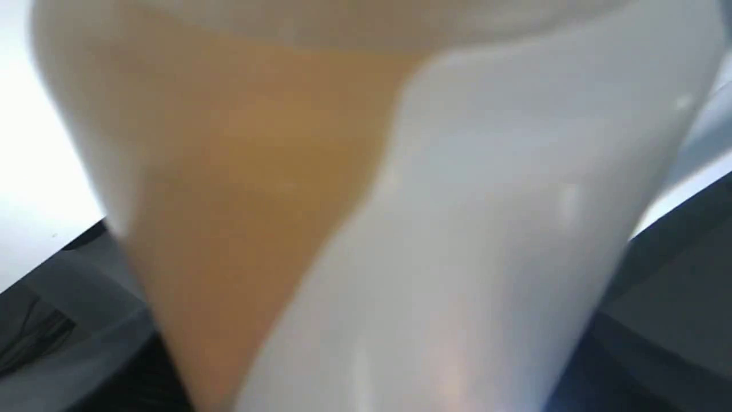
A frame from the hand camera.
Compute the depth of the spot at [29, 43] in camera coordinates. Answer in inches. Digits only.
11.7

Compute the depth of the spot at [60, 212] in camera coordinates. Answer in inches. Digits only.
16.9

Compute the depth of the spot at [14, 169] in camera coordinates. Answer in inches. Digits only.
13.8

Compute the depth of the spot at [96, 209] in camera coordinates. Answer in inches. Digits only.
18.5

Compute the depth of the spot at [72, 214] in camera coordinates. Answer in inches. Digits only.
17.5

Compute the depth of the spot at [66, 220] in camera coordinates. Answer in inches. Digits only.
17.4

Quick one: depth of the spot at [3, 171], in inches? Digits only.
13.5

